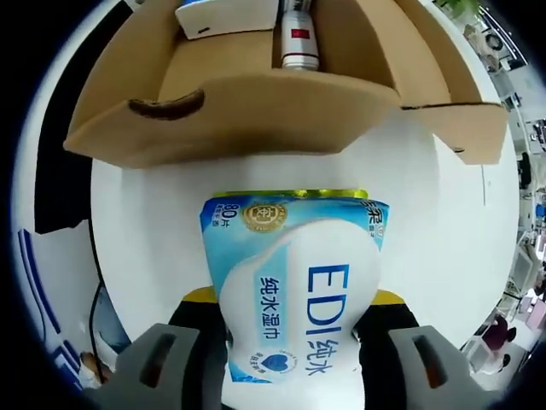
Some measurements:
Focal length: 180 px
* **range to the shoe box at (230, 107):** 50 millimetres.
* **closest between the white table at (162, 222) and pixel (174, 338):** Pixel (174, 338).
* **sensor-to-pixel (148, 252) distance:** 119 millimetres.
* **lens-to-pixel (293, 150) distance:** 109 millimetres.
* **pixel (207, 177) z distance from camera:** 122 millimetres.
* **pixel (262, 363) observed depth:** 65 millimetres.
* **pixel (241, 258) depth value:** 65 millimetres.
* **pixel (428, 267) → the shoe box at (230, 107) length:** 230 millimetres.
